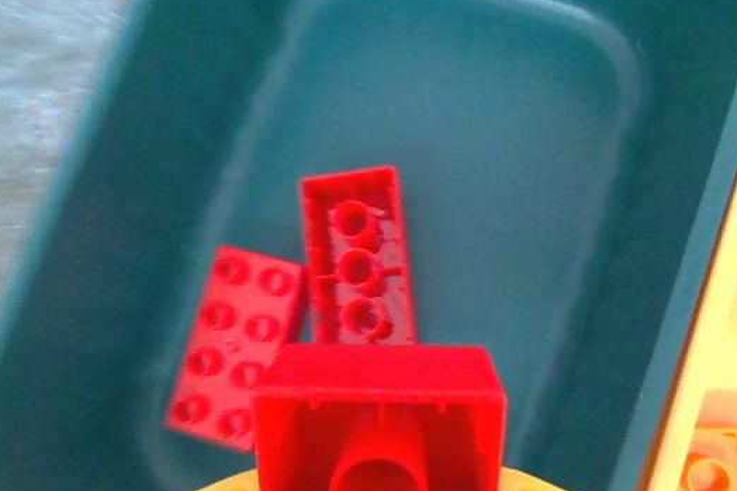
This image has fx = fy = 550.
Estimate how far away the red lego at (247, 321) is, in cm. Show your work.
Actual size ≈ 6.3 cm
Endpoints: (212, 440), (267, 257)
Size in the image = √((267 - 212)² + (440 - 257)²) = 191 px
Distance from the camera = focal length · actual size / size in the image = 550 · 6.3 / 191 = 18.1 cm
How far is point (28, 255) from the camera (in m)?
0.145
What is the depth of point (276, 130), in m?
0.210
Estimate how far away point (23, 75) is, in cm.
23.2
